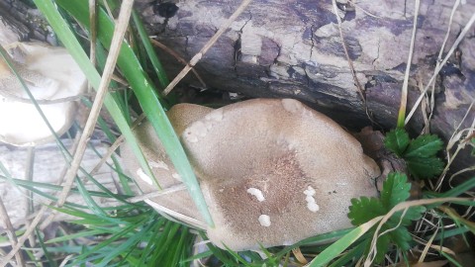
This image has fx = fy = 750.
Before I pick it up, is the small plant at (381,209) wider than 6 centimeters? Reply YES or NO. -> NO
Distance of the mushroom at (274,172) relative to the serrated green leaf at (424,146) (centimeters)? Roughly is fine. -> It comes to 6 centimeters.
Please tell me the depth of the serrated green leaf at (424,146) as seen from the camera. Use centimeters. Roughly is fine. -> It's 32 centimeters away.
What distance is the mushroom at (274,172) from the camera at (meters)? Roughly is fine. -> Around 0.31 meters.
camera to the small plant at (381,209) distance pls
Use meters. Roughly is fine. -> Somewhere near 0.31 meters.
